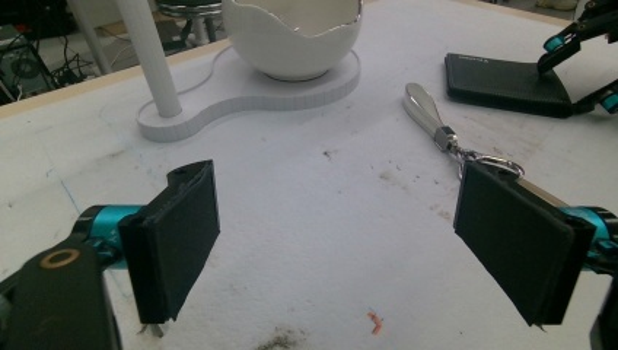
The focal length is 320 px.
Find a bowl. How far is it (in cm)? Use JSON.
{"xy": [292, 37], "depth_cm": 26.6}
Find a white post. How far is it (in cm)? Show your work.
Pixel: (136, 13)
Opposite edges: (138, 61), (162, 52)
Span in the image = sqrt((162 - 138)^2 + (61 - 52)^2) = 26 px
Actual span: about 1.9 cm
Depth = focal length * actual span / span in the image = 320 * 1.9 / 26 = 23.4 cm
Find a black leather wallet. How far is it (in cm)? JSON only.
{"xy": [499, 83], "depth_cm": 32.2}
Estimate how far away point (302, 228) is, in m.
0.21
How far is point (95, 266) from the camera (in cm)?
6.0
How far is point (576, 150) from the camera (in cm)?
26.6
